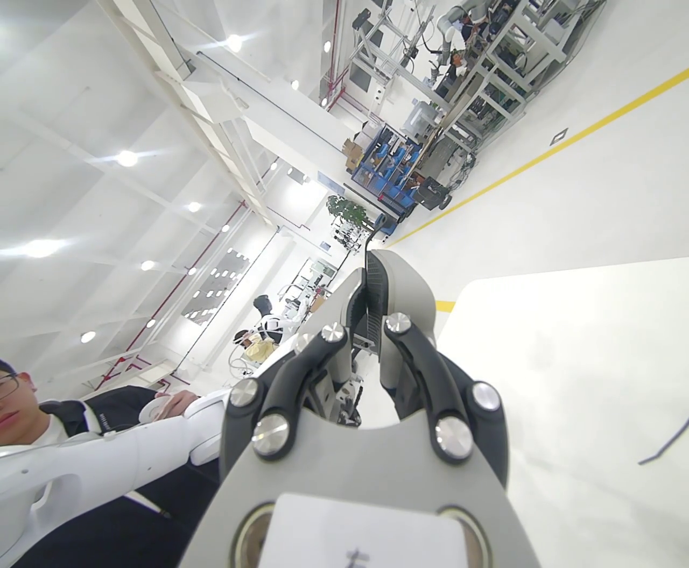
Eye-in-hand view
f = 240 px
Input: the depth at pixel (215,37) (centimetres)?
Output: roughly 384.0 centimetres
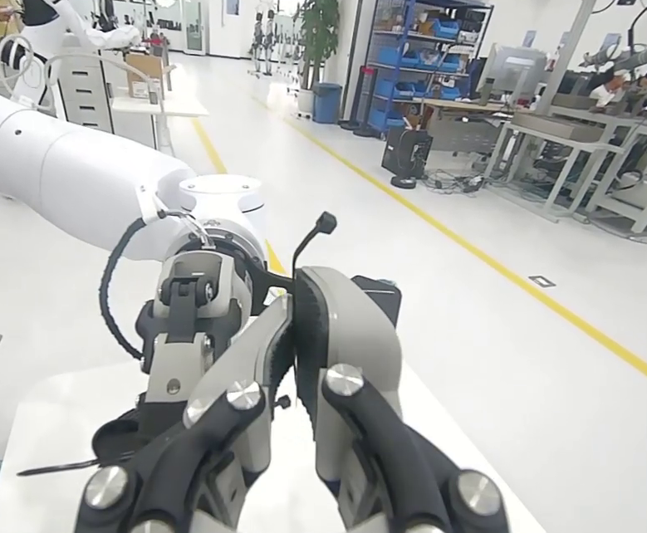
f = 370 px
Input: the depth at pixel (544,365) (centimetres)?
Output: roughly 178.5 centimetres
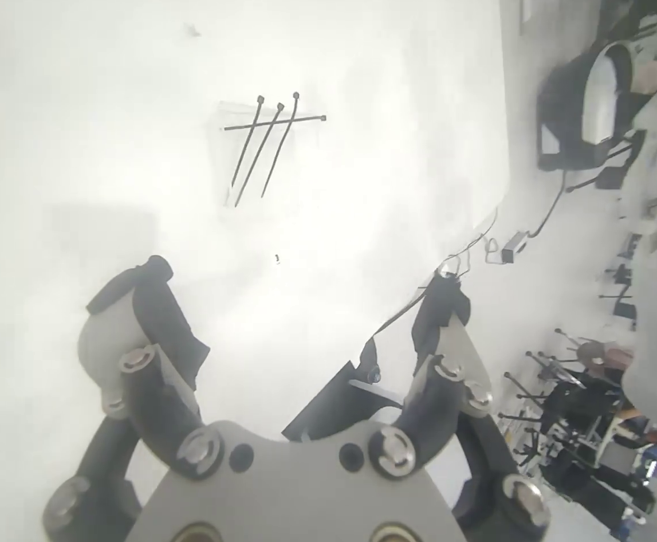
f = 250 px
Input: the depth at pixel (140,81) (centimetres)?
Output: roughly 19.0 centimetres
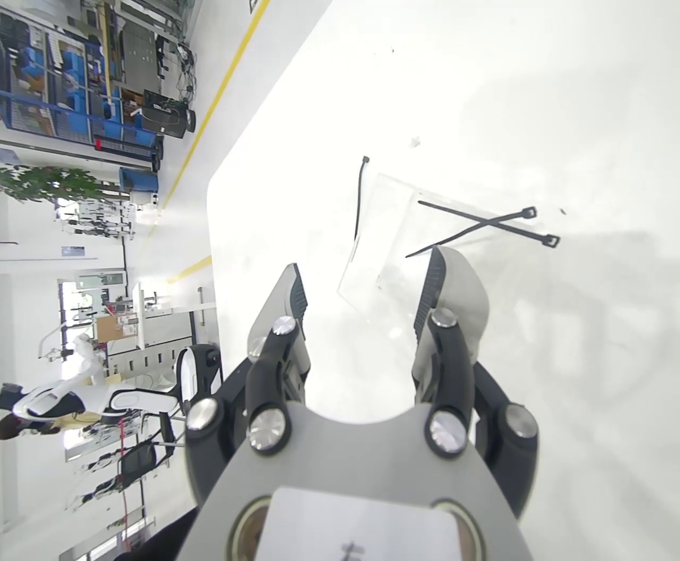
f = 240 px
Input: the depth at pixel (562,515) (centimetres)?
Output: roughly 12.3 centimetres
